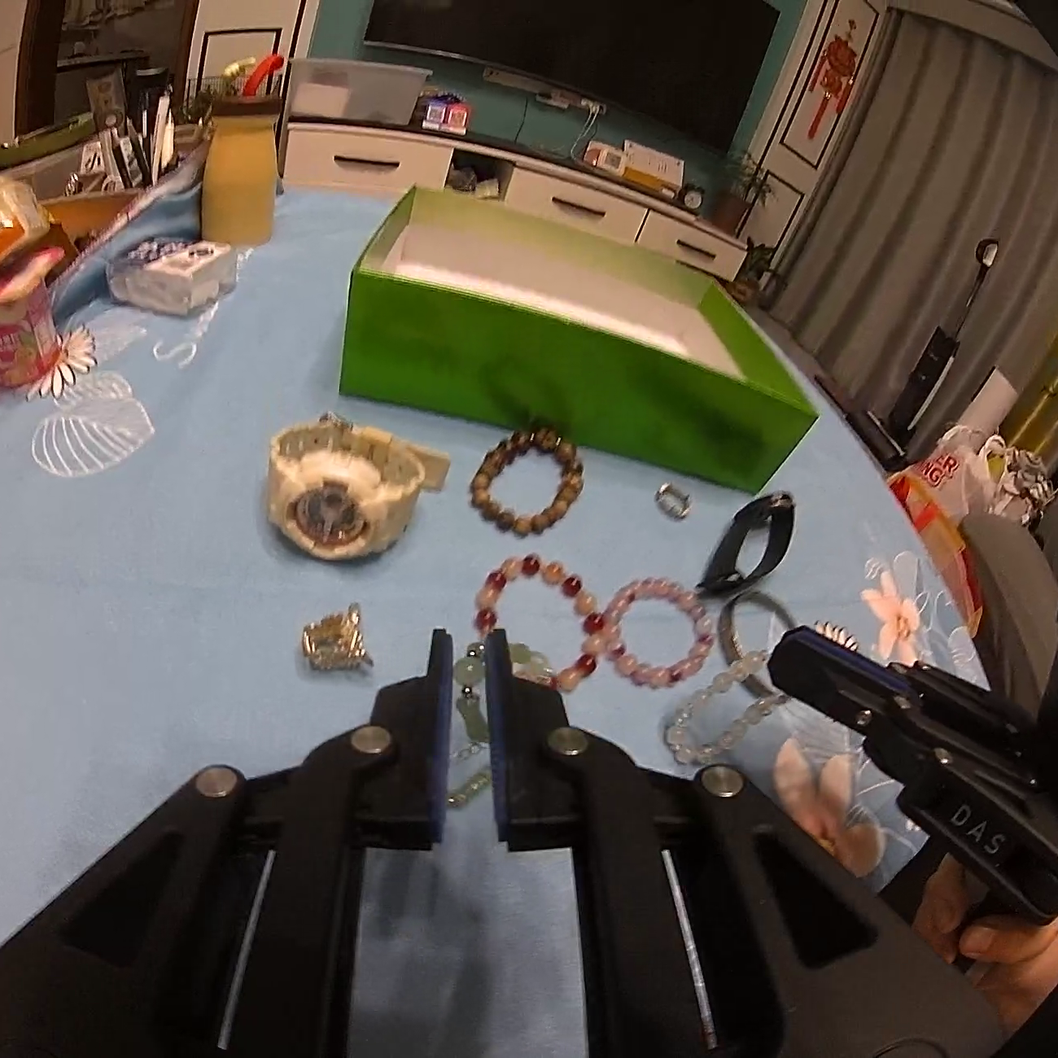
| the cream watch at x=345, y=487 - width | 6 centimeters |
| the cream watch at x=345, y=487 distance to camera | 17 centimeters |
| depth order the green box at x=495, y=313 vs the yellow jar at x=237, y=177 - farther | the yellow jar |
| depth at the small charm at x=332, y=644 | 16 centimeters |
